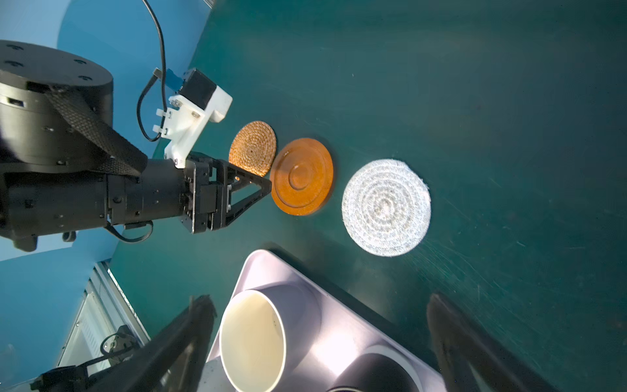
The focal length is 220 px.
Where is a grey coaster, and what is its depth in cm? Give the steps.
Pixel: (386, 200)
Edges: (354, 240), (418, 176)
Apparent size = √((418 − 354)² + (240 − 176)²) = 91 px
Physical size ≈ 10.4 cm
Depth = focal length × physical size / apparent size = 220 × 10.4 / 91 = 25.1 cm
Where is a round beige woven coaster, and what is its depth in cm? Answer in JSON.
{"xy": [253, 147], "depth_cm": 38.9}
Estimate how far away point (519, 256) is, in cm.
20.6
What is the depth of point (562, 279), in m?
0.190
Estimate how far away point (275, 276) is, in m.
0.320
